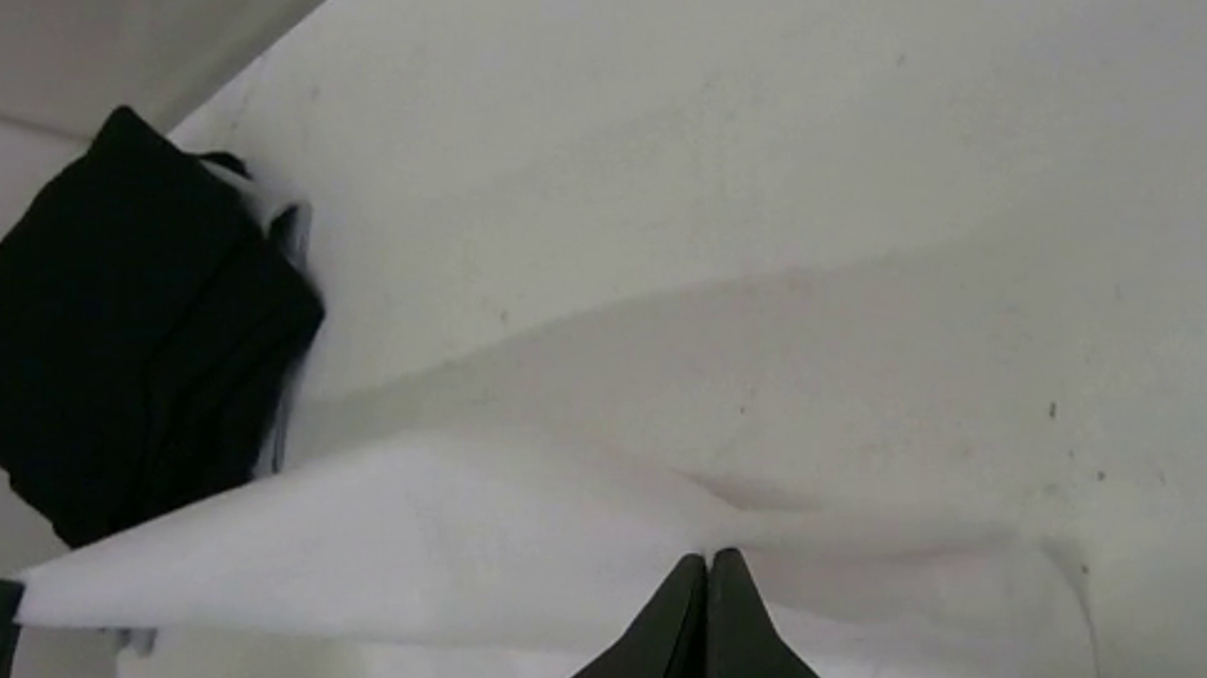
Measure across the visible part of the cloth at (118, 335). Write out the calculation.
True size: about 17.3 cm
Opposite edges: (8, 235), (255, 460)
Apparent size = sqrt((255 - 8)^2 + (460 - 235)^2) = 334 px
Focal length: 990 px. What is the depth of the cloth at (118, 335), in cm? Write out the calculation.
Distance = focal length * true size / apparent size = 990 * 17.3 / 334 = 51.3 cm
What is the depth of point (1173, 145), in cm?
22.9
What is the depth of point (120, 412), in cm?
49.5
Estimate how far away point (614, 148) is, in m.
0.36
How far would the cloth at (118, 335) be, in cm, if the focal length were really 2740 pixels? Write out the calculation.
Distance = focal length * true size / apparent size = 2740 * 17.3 / 334 = 141.9 cm
